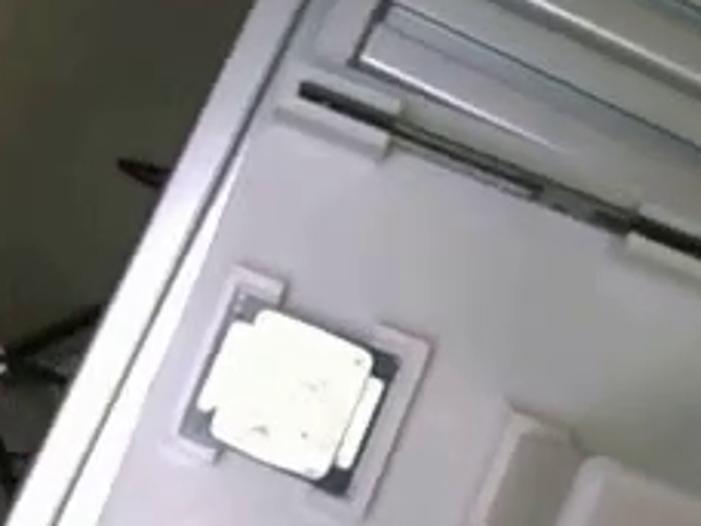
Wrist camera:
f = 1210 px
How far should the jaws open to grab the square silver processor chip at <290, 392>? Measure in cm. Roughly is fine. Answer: About 5 cm.
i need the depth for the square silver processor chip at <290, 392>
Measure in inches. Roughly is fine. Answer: About 14 in.
